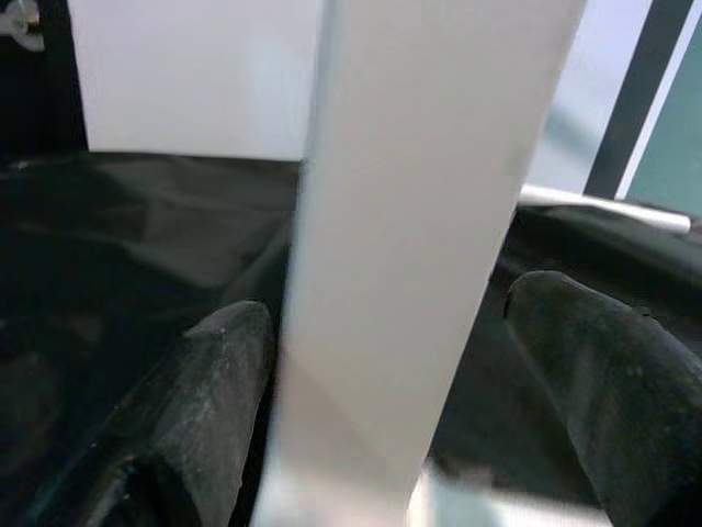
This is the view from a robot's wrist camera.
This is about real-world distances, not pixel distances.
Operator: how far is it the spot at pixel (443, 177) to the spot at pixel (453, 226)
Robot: approx 9 mm
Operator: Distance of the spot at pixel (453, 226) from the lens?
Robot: Estimated at 76 mm.
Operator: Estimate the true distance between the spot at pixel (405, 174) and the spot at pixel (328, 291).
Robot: Around 25 mm.
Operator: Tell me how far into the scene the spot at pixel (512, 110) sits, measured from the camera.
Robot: I'd estimate 68 mm.
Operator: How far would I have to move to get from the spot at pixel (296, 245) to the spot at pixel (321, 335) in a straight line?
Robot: Around 18 mm, point to point.
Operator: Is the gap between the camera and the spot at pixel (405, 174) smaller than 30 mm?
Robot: no
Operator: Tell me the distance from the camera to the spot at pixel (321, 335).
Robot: About 85 mm from the camera.
